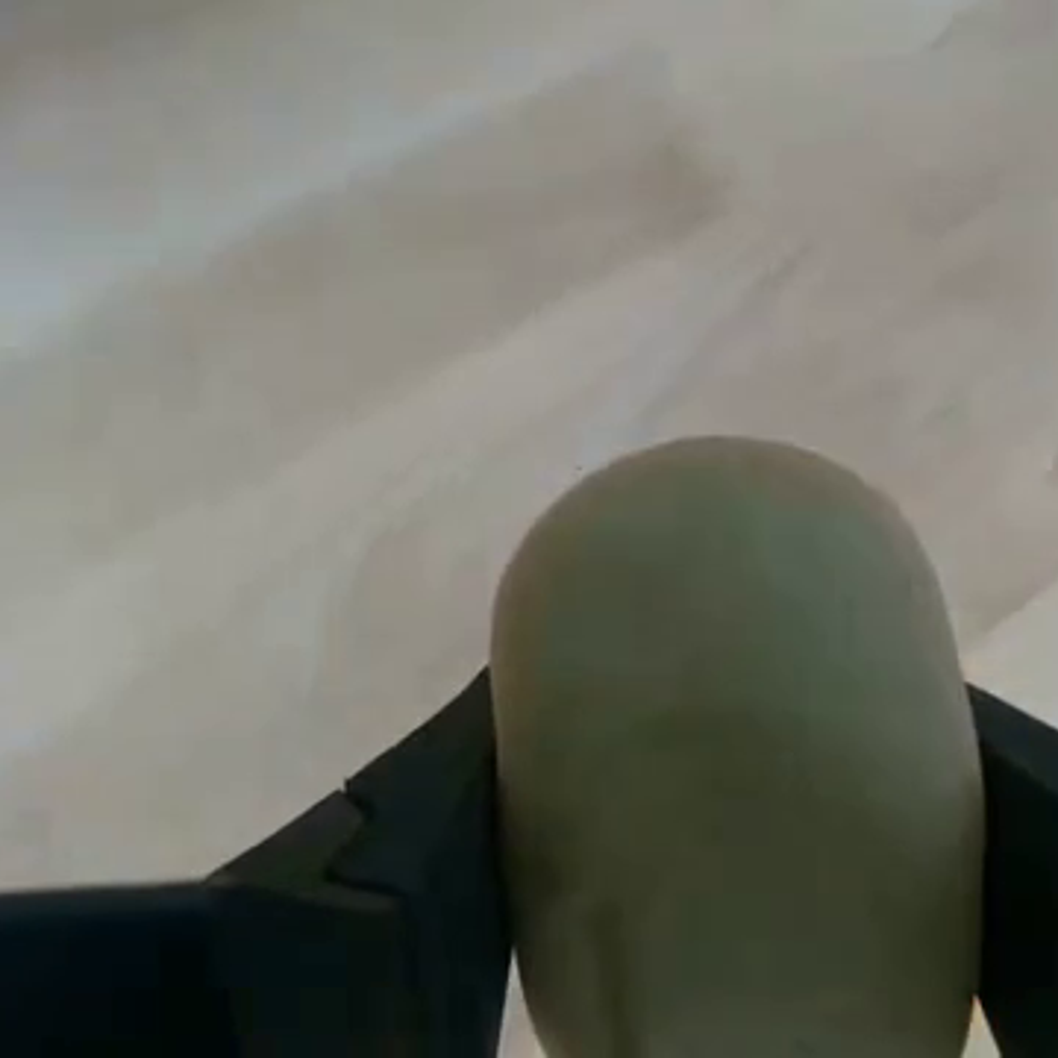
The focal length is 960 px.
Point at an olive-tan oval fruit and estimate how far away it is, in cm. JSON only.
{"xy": [742, 777], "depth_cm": 7.8}
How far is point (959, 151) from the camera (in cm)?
27.4
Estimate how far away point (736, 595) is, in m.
0.081
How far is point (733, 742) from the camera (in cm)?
7.8
